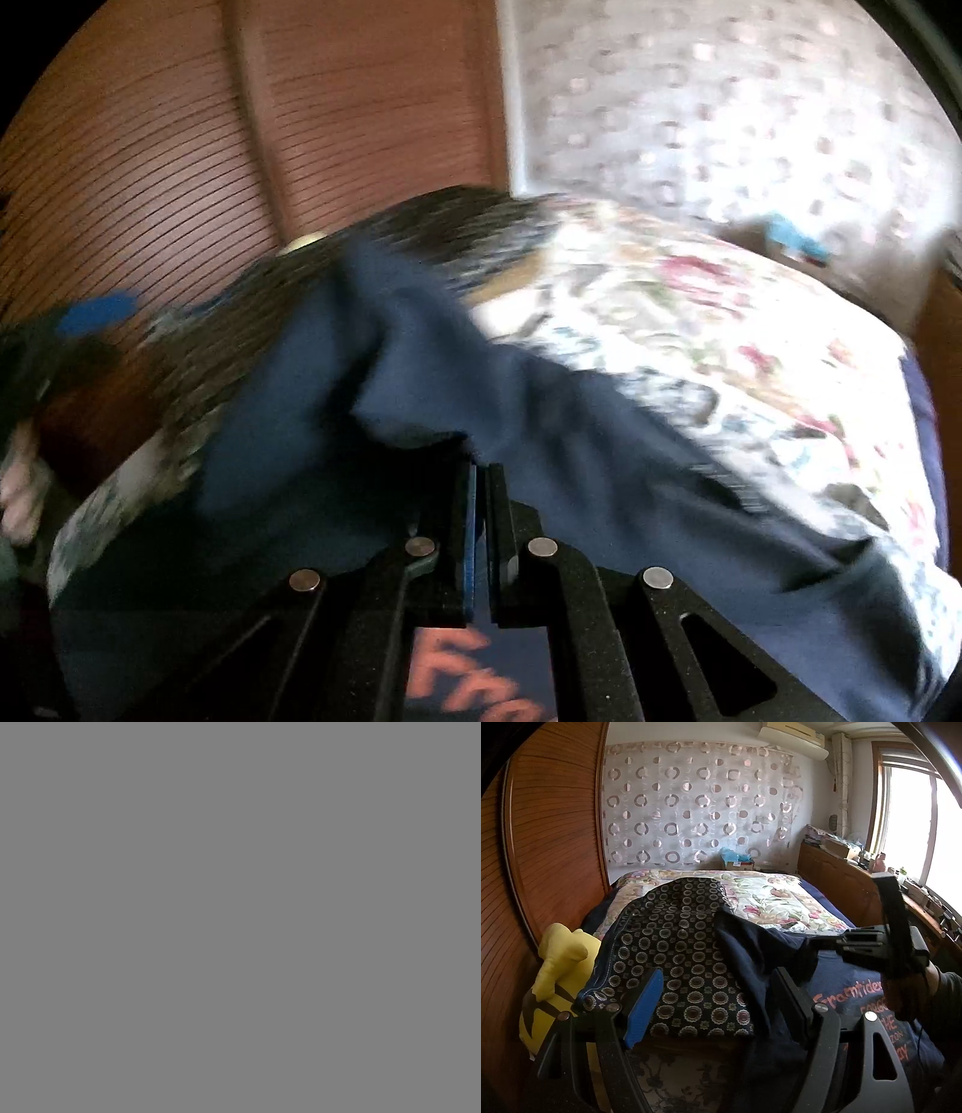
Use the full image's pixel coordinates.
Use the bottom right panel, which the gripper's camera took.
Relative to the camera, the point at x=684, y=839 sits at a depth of 176.9 centimetres.
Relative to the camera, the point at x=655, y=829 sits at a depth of 165.9 centimetres.
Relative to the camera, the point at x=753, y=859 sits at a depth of 200.5 centimetres.
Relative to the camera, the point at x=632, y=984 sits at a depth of 17.4 centimetres.
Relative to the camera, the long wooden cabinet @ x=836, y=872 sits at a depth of 152.3 centimetres.
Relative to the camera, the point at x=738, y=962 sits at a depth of 19.2 centimetres.
